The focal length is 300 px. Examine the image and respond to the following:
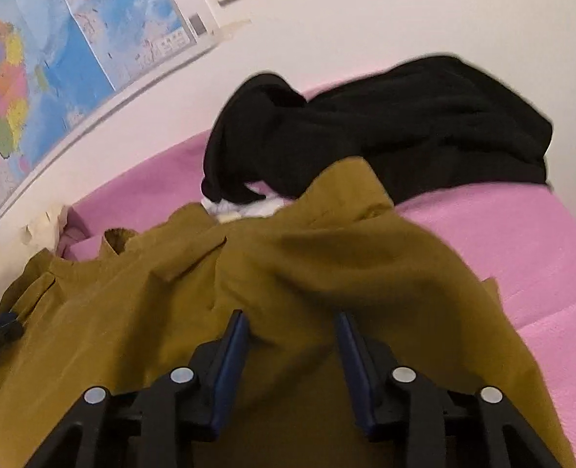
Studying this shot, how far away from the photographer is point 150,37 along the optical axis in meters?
0.282

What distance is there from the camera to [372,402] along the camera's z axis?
67 mm

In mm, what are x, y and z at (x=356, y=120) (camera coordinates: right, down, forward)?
(51, -85, 210)

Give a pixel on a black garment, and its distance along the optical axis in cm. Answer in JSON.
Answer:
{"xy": [387, 135], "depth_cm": 19.7}

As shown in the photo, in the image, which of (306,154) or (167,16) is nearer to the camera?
(306,154)

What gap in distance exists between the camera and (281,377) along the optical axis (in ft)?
0.358

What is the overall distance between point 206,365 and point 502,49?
0.435 meters

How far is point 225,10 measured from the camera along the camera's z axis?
0.871ft

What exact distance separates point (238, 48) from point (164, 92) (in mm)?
113

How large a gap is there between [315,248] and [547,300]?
122 millimetres

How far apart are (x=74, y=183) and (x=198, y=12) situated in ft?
1.179

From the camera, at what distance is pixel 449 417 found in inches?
2.34

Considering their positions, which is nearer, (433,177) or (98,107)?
(433,177)

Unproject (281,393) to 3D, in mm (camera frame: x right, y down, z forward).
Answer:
(-3, 61, 105)

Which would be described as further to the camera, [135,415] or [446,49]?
[446,49]

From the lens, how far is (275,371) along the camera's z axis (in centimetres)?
11.1

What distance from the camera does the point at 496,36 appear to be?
0.798 feet

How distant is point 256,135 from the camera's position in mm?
237
